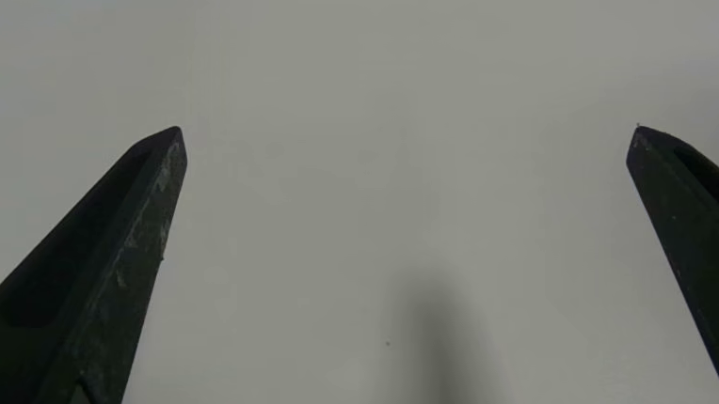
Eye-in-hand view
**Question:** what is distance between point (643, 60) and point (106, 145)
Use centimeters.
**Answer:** 24.2

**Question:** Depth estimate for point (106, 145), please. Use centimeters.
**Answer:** 26.5

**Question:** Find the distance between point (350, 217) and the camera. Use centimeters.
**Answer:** 22.7

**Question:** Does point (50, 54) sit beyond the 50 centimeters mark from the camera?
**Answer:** no

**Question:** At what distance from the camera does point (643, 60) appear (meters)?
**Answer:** 0.269

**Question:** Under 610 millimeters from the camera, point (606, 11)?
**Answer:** yes

